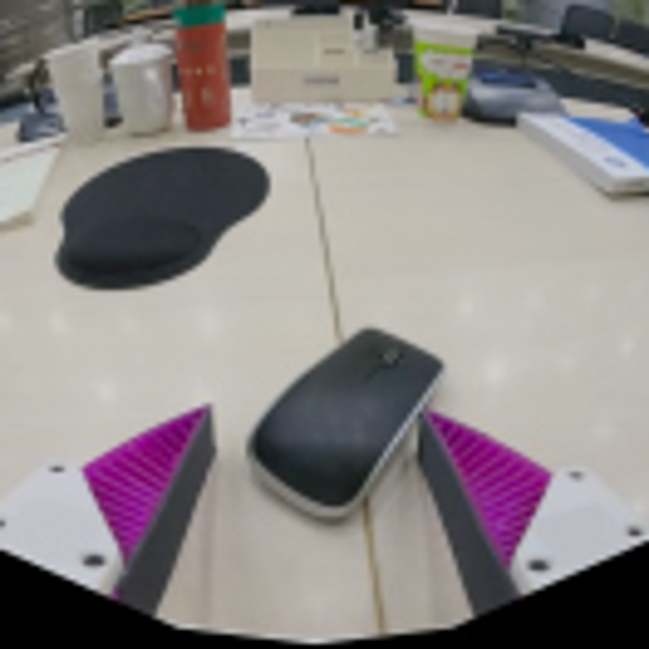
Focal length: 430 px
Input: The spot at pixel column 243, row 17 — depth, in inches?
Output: about 63.3 in
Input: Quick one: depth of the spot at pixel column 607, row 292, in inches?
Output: about 11.2 in
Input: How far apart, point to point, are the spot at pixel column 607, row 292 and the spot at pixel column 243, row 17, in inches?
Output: about 79.3 in
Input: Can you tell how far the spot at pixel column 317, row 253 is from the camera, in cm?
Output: about 31.9 cm
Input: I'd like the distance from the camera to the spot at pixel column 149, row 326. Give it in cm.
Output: about 26.3 cm
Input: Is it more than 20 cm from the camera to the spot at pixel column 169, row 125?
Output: yes
